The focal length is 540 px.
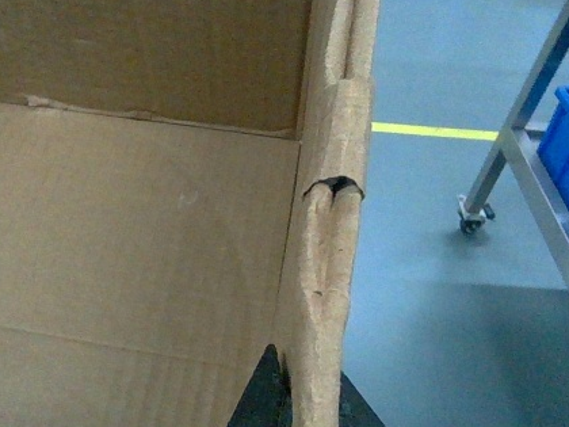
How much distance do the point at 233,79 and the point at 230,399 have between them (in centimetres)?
16.8

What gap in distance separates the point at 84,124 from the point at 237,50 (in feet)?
0.374

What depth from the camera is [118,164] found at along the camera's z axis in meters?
0.316

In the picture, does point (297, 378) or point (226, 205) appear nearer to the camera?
point (297, 378)

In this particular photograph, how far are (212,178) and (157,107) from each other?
2.23 inches

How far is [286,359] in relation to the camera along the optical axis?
0.089 meters

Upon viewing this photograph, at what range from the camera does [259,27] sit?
0.883 feet

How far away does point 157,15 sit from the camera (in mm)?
269

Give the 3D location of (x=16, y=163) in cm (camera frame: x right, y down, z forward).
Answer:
(-15.9, -3.0, 31.3)

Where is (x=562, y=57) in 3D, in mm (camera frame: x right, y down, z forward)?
(522, -293, 1068)

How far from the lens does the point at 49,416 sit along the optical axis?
23.7 cm

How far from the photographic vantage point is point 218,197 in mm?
307

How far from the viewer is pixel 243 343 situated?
0.859ft

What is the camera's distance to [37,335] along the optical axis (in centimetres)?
25.7

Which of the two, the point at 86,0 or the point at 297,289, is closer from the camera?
the point at 297,289

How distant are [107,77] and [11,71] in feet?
0.198

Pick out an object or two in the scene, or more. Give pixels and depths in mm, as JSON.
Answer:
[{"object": "steel shelf", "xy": [562, 210], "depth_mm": 1071}]
